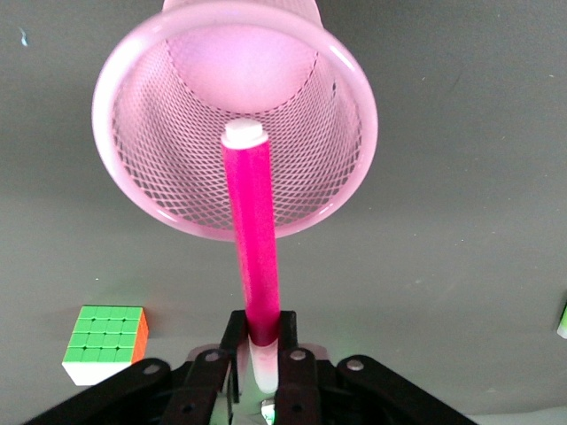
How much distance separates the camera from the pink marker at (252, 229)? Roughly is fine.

approx. 11 cm

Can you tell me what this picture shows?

A black gripper holds a bright pink stick with white ends in front of a pink mesh basket, with a puzzle cube nearby on a grey surface.

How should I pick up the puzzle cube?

Grip it firmly by two opposite sides so its layers don't twist.

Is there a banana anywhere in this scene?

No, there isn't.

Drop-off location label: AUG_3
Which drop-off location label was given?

The drop-off location label is AUG_3.

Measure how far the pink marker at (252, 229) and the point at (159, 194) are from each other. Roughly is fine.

approx. 4 cm

